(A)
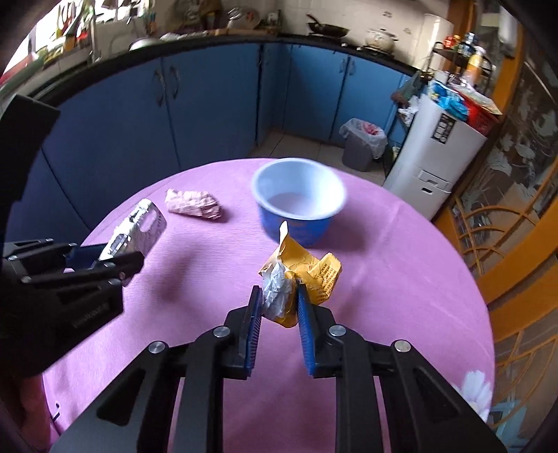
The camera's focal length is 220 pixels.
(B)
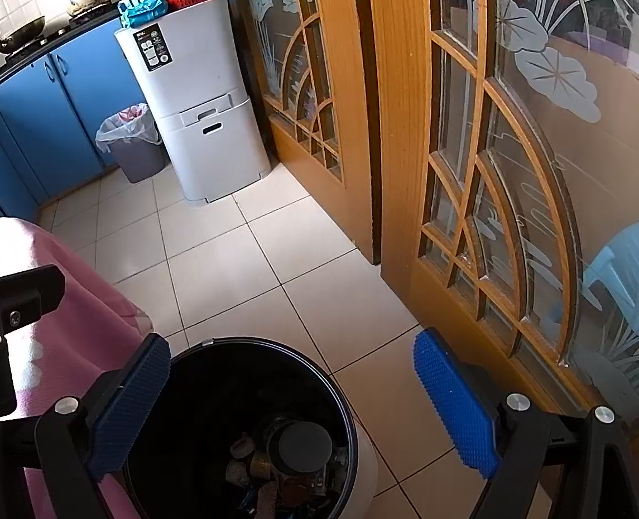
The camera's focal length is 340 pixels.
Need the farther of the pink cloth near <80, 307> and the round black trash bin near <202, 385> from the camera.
The round black trash bin

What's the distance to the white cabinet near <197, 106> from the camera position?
95.5 cm

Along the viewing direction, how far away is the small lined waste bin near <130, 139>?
122.4 cm

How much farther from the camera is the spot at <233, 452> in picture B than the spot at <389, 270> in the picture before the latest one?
22.6 cm

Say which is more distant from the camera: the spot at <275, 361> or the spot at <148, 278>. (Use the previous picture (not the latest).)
The spot at <148, 278>

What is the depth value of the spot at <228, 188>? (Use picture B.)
119.9 cm

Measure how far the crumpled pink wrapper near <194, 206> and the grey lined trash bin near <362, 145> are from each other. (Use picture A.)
126.5 cm

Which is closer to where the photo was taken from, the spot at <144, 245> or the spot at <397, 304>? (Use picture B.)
The spot at <397, 304>

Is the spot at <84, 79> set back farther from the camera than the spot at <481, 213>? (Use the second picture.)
Yes

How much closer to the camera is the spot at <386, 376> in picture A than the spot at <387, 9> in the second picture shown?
32.3 cm

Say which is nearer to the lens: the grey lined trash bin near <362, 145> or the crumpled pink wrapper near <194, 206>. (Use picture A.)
The crumpled pink wrapper

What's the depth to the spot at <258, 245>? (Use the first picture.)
20.2 cm

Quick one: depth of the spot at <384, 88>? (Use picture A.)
100.2 cm

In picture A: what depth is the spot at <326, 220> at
17.6 cm

